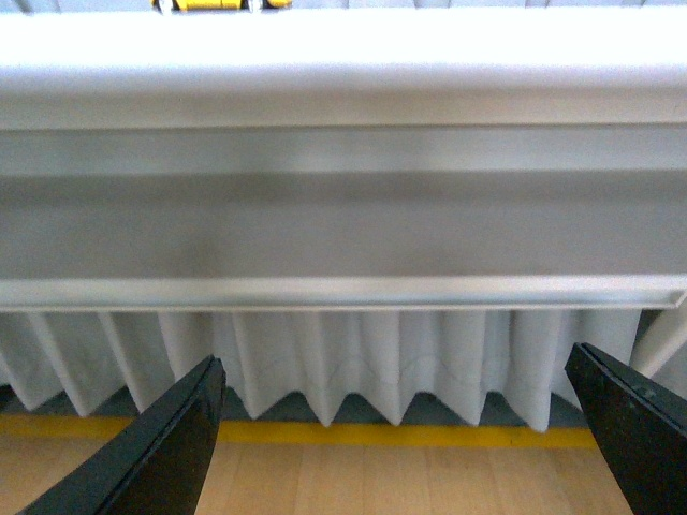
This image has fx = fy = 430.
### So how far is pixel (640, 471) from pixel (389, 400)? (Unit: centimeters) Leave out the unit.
74.7

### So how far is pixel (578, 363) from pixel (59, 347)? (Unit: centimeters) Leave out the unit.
91.9

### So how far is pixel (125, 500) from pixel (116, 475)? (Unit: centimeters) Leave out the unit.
0.5

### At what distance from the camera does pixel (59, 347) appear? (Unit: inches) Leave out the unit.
31.2

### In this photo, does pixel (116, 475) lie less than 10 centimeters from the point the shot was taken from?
yep

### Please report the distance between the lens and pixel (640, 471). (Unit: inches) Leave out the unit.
3.1

